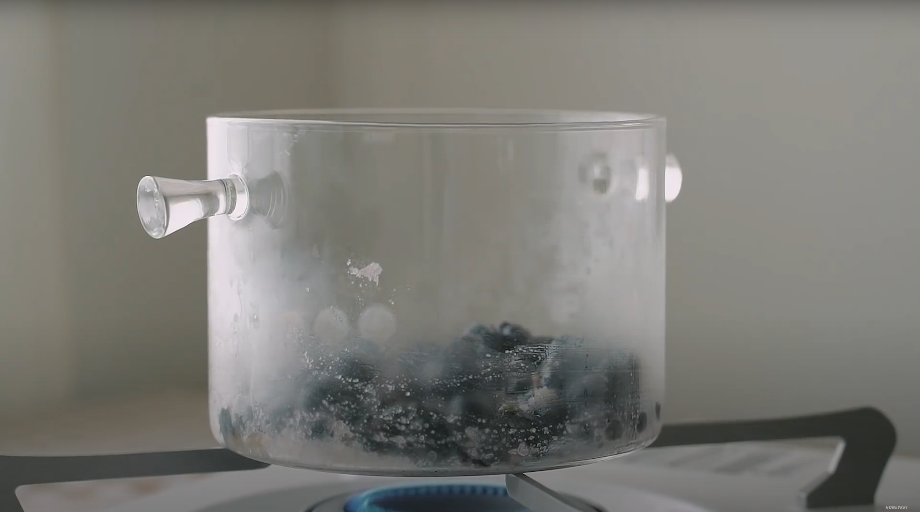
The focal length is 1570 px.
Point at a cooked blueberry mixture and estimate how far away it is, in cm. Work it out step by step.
Location: (462, 400)
Opposite edges: (219, 415), (657, 407)
Size in the image = sqrt((657 - 219)^2 + (415 - 407)^2) = 438 px
Physical size: about 14.5 cm
Depth = focal length * physical size / size in the image = 1570 * 14.5 / 438 = 52.0 cm
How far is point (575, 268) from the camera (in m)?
0.532
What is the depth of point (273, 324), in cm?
53.3
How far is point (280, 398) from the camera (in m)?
0.531
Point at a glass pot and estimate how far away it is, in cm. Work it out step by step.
Location: (431, 286)
Opposite edges: (144, 227), (663, 297)
Size in the image = sqrt((663 - 144)^2 + (297 - 227)^2) = 524 px
Physical size: about 17.4 cm
Depth = focal length * physical size / size in the image = 1570 * 17.4 / 524 = 52.1 cm
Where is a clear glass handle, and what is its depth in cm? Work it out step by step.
Location: (188, 201)
Opposite edges: (137, 208), (248, 194)
Size in the image = sqrt((248 - 137)^2 + (208 - 194)^2) = 112 px
Physical size: about 3.6 cm
Depth = focal length * physical size / size in the image = 1570 * 3.6 / 112 = 50.5 cm
